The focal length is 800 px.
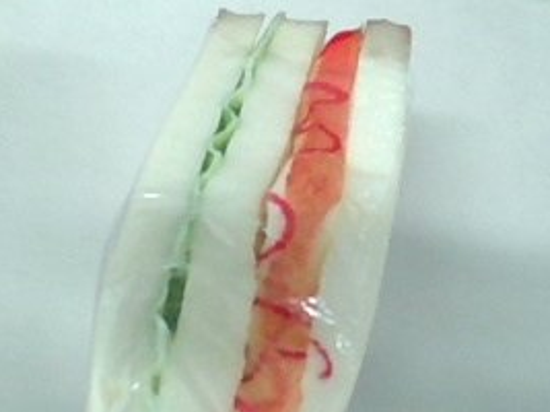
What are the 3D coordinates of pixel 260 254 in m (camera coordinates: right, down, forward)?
(-0.003, 0.009, 0.144)

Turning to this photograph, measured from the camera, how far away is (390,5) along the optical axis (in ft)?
0.93

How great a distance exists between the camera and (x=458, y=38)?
0.930ft

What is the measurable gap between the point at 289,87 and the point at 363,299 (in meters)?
0.05

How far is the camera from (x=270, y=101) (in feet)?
0.56

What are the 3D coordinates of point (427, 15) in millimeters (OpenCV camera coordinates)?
(53, -66, 283)

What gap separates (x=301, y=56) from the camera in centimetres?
18.3

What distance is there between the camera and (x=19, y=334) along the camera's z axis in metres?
0.30

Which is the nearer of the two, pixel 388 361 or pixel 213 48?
pixel 213 48

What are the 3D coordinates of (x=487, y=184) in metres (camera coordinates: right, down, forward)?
(0.077, -0.008, 0.291)

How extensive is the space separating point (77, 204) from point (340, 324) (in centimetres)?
17.4

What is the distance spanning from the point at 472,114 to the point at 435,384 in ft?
0.34

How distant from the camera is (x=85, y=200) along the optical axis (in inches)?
11.52

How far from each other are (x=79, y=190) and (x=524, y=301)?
0.17 metres

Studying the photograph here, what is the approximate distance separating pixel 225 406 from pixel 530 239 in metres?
0.20

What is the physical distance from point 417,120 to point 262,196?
0.15m

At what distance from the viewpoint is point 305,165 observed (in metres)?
0.16

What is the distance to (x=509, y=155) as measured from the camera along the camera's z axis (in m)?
0.29

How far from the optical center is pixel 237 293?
0.14m
